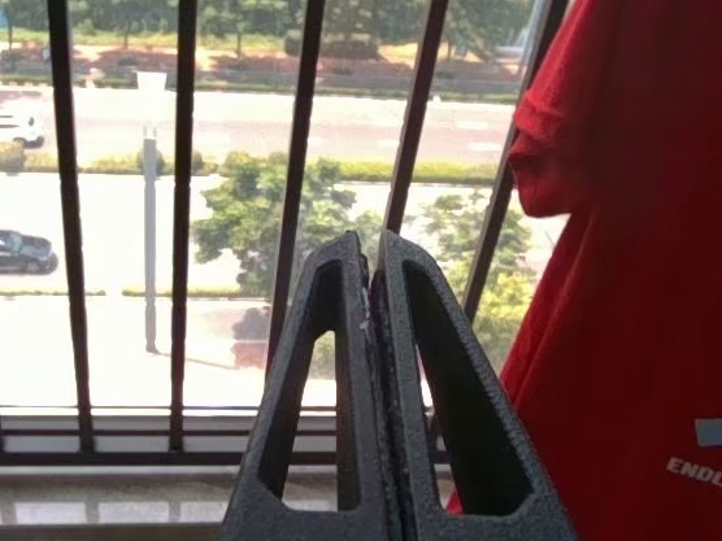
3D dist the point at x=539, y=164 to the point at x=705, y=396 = 191mm.
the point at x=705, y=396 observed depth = 583mm.
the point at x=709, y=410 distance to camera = 586mm.
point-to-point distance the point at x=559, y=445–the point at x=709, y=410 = 111mm.
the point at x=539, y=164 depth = 566mm.
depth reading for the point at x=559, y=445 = 647mm.
